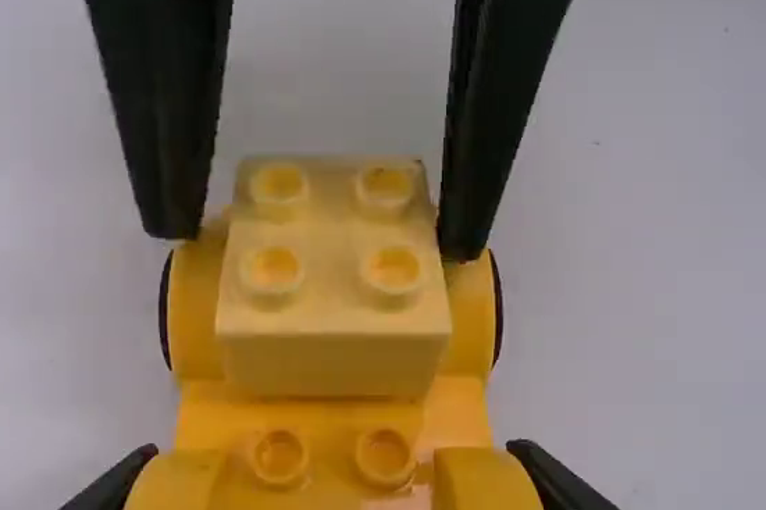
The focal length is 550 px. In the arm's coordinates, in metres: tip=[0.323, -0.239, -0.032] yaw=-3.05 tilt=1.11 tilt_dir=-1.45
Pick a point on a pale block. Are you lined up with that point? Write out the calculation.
Pale block: pixel (334, 363)
Where the gripper would land if lowered straight down: (335, 473)
Offset right in the image ≈ 0.002 m
Offset up in the image ≈ 0.008 m
Image right, in the arm's axes = (cos(yaw), sin(yaw)) = (cos(-3.05), sin(-3.05)) = (-0.996, -0.091)
Image up, in the arm's axes = (-sin(yaw), cos(yaw)) = (0.091, -0.996)
Move = offset right × image right + offset up × image up = 0.002 × (-0.996, -0.091) + 0.008 × (0.091, -0.996) = (-0.001, -0.008) m
Target = tip + move = (0.323, -0.239) + (-0.001, -0.008) = (0.322, -0.247) m
Length of the move = √((-0.001)² + (-0.008)²) = 0.008 m
Lined up (within 0.02 m)? 0.008 < 0.02, so yes
